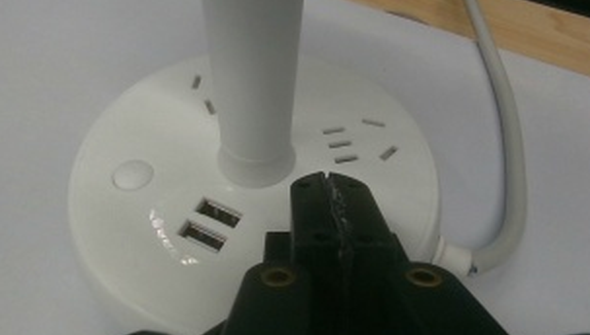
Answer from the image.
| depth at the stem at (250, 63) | 9.7cm |
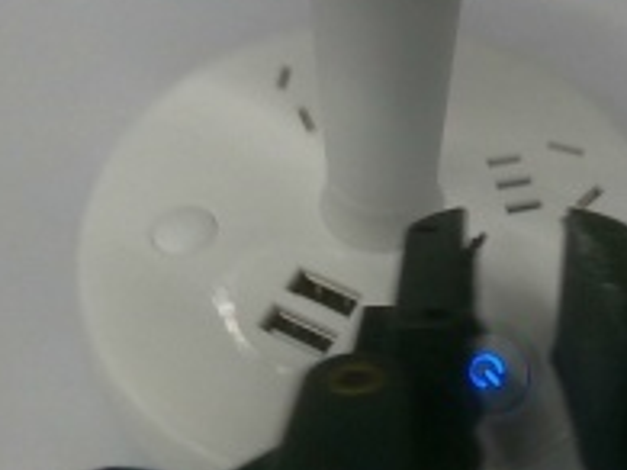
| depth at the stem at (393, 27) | 9.6cm |
